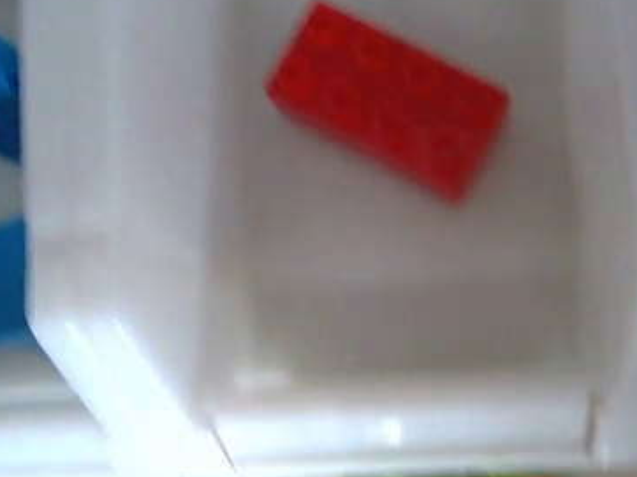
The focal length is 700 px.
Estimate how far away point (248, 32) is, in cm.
22.0
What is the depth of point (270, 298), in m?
0.214
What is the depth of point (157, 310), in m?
0.153
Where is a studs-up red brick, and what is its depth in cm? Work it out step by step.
Location: (354, 81)
Edges: (286, 50), (488, 151)
Size in the image = √((488 − 286)² + (151 − 50)²) = 226 px
Actual size ≈ 6.4 cm
Distance = focal length × actual size / size in the image = 700 × 6.4 / 226 = 19.8 cm
